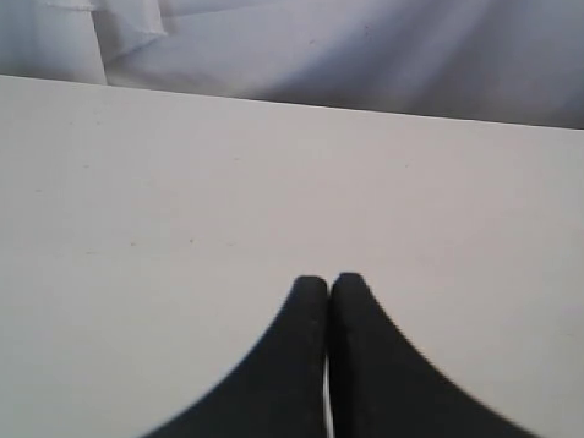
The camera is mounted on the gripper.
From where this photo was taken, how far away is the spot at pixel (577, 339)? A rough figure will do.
39cm
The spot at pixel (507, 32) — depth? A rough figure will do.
82cm
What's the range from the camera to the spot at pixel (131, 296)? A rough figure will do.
41cm
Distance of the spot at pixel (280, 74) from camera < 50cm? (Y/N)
N
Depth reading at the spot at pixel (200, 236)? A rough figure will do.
47cm
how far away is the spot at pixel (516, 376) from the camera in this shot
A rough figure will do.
36cm
